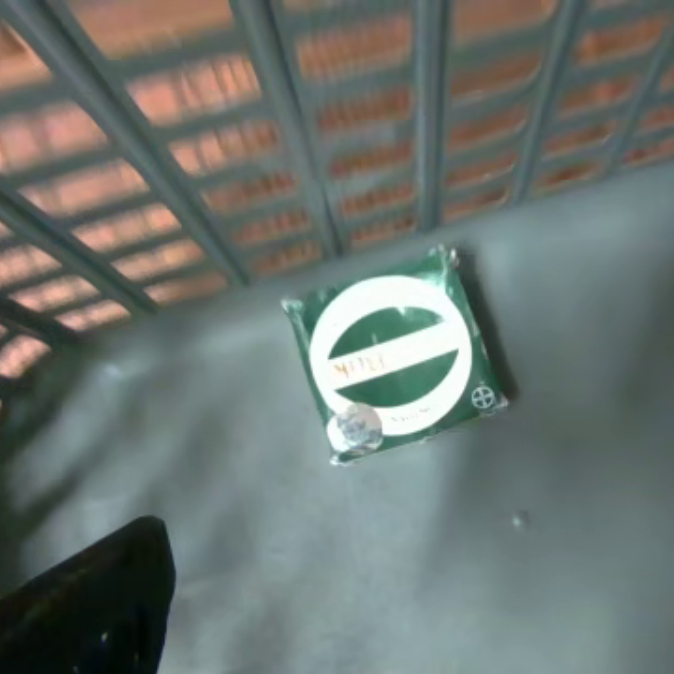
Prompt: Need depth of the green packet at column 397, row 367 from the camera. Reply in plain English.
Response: Somewhere near 211 millimetres.

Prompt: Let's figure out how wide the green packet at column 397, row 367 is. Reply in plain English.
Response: Roughly 61 millimetres.

